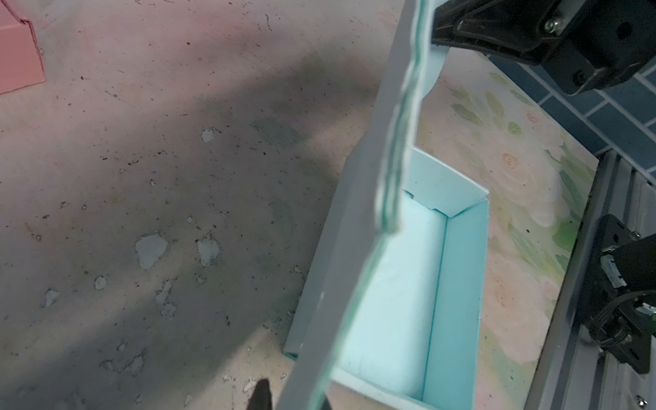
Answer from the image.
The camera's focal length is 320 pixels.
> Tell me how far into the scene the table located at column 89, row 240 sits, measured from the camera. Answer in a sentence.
The table located at column 89, row 240 has a depth from the camera of 173 mm.
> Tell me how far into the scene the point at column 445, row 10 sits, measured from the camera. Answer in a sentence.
The point at column 445, row 10 has a depth from the camera of 166 mm.
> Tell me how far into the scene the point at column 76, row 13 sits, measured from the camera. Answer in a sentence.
The point at column 76, row 13 has a depth from the camera of 248 mm.
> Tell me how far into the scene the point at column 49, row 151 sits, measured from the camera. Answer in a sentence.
The point at column 49, row 151 has a depth from the camera of 185 mm.
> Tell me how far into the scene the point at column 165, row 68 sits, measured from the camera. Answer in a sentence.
The point at column 165, row 68 has a depth from the camera of 263 mm.
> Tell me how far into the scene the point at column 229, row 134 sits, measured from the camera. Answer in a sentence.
The point at column 229, row 134 has a depth from the camera of 260 mm.
